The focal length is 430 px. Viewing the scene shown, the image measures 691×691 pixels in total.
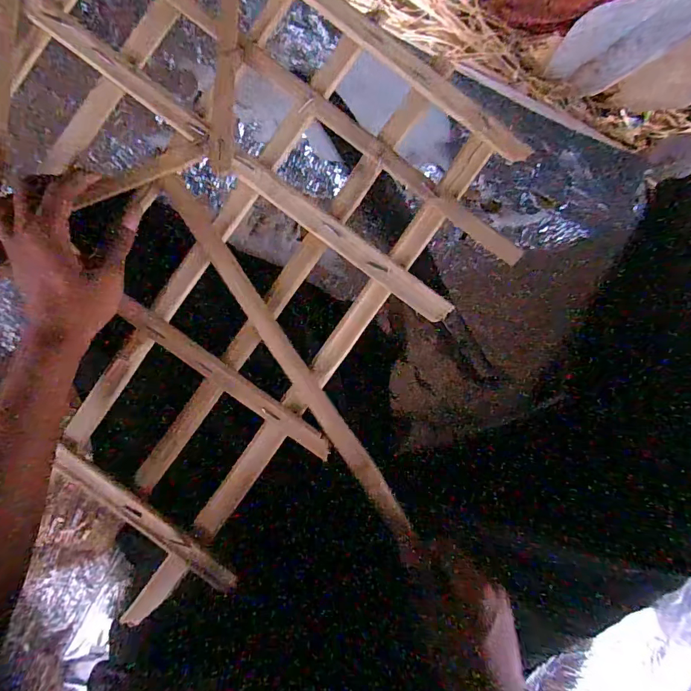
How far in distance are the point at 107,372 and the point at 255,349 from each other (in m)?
0.126

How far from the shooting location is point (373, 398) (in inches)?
20.48

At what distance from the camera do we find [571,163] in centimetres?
50.6

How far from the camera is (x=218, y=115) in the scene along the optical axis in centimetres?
33.8

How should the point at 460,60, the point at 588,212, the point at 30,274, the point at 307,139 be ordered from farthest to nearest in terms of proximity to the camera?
the point at 460,60
the point at 588,212
the point at 307,139
the point at 30,274

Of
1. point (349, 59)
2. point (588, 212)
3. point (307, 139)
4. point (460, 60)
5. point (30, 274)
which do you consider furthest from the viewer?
point (460, 60)

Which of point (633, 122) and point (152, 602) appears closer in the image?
point (152, 602)

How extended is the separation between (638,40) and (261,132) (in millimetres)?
868

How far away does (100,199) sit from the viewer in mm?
334

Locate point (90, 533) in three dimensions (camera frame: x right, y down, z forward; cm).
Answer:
(-29.2, 21.5, 48.9)

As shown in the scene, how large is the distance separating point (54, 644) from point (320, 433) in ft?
1.350

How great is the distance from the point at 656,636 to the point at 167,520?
22.88 inches

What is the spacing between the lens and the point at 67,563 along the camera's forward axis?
1.596ft

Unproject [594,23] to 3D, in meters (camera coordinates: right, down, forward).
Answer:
(0.483, -0.624, 0.829)

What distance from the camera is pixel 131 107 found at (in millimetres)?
348

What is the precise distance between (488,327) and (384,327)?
0.398 feet

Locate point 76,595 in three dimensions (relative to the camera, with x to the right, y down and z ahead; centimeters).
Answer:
(-30.1, 27.9, 47.9)

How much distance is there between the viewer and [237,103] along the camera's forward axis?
1.115 ft

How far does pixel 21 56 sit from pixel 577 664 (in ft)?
2.717

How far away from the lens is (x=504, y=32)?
96.2cm

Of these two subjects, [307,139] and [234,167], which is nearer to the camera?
[234,167]

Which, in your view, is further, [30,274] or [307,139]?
[307,139]

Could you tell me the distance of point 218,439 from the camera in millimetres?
367
